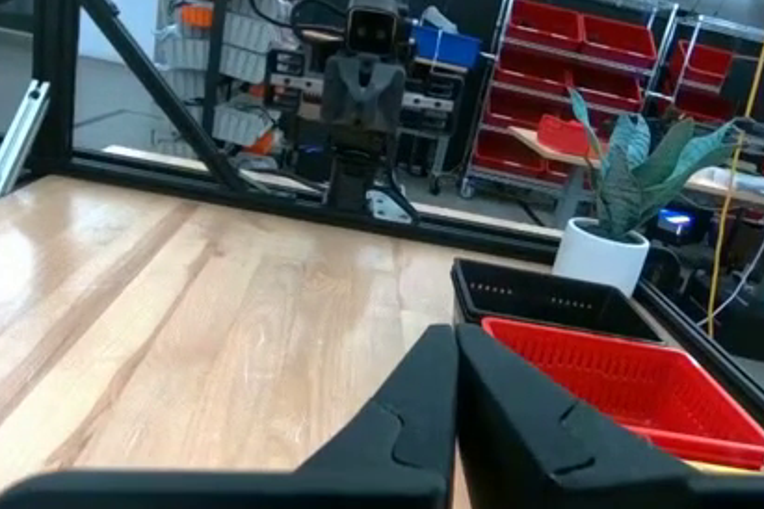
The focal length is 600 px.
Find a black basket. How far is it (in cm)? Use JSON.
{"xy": [512, 294], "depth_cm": 54.1}
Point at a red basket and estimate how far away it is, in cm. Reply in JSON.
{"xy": [644, 383], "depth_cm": 42.0}
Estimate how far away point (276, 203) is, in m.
0.737
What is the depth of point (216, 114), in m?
2.720
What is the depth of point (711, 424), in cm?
37.0
